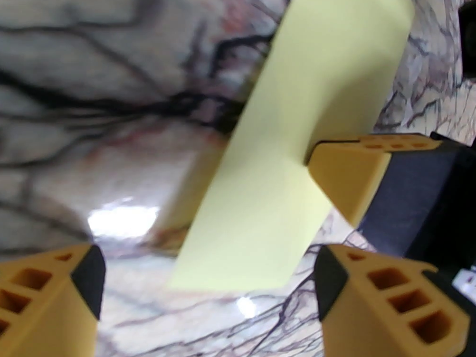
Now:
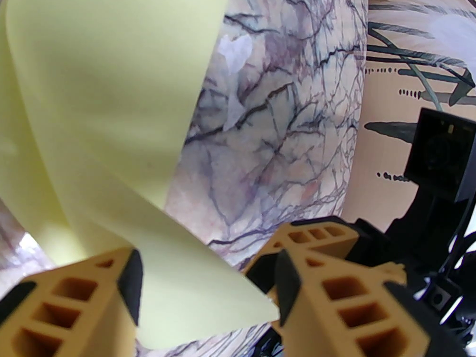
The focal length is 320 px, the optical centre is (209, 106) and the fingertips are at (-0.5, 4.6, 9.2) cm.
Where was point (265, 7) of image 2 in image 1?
[430, 35]
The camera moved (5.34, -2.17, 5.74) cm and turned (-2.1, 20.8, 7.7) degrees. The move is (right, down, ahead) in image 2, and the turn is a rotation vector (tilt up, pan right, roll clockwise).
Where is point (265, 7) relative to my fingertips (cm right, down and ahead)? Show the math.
In image 1: (430, 35)
Lens distortion: too large to triangulate
Estimated depth ≈ 20.7 cm
Right of the camera ≈ 3.8 cm
Down from the camera ≈ -6.7 cm
Offset = (right, down, depth) − fingertips = (3.8, -6.7, 20.7) − (-0.5, 4.6, 9.2) = (4.3, -11.3, 11.5) cm
Is that point where the fingertips would close? no
